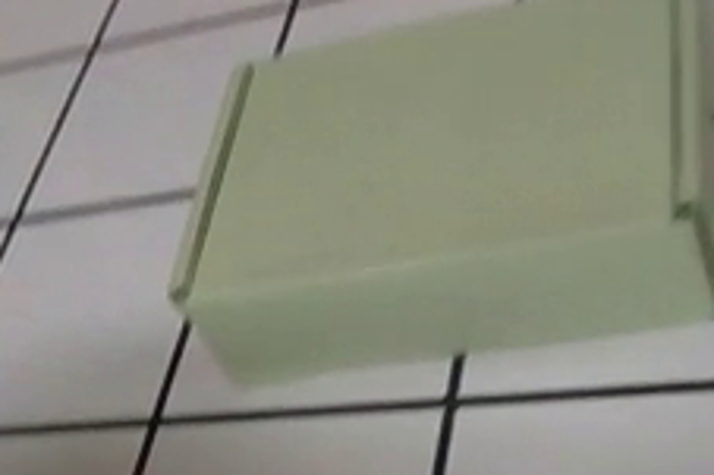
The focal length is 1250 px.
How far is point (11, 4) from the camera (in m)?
0.598
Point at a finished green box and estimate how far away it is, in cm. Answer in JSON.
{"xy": [485, 177], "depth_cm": 34.0}
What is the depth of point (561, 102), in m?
0.346
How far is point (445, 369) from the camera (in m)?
0.357
